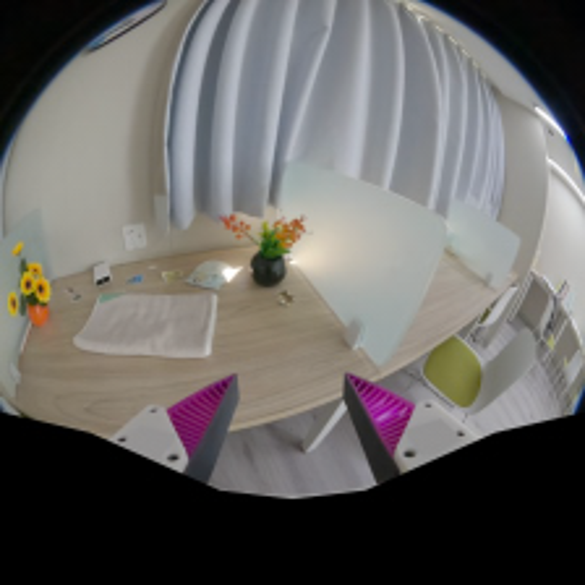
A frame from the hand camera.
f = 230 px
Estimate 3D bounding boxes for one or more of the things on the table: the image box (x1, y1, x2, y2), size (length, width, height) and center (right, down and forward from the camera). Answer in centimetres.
1. white towel: [73, 292, 217, 358]; [42.3, 17.8, 2.8]; [-37.5, 7.4, 43.4] cm

